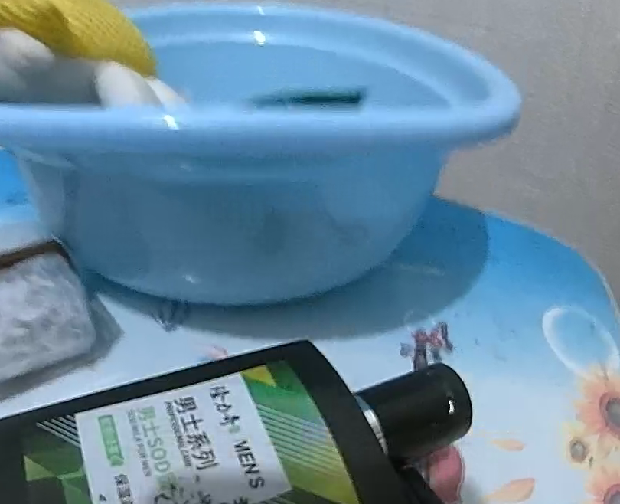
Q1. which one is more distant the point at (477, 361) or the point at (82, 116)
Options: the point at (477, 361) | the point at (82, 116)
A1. the point at (477, 361)

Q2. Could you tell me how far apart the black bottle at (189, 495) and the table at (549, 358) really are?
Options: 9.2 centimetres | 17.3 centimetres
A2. 17.3 centimetres

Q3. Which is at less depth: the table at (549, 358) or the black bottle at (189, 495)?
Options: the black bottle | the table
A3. the black bottle

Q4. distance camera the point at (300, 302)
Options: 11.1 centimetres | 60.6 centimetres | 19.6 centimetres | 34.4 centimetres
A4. 19.6 centimetres

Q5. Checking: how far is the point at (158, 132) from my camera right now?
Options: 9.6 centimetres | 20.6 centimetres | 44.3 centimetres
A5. 9.6 centimetres

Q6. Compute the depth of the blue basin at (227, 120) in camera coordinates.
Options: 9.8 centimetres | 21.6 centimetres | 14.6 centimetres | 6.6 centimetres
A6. 9.8 centimetres

